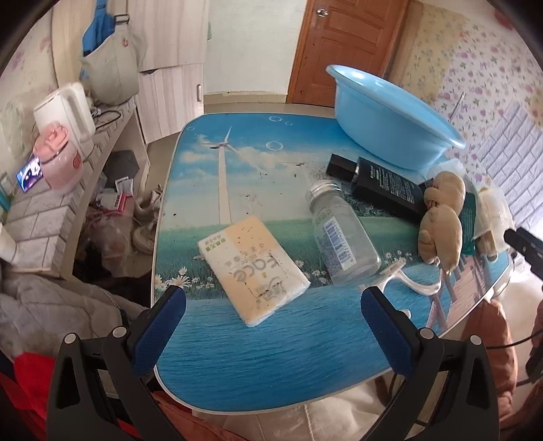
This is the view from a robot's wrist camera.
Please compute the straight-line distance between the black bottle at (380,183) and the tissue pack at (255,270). Straight line: 15.5 cm.
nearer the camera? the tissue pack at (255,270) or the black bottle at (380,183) That's the tissue pack.
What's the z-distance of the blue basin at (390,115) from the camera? Somewhere near 18.9 cm.
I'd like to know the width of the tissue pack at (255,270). I'd estimate 4.4 cm.
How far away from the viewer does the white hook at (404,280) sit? 14.3 cm, roughly.
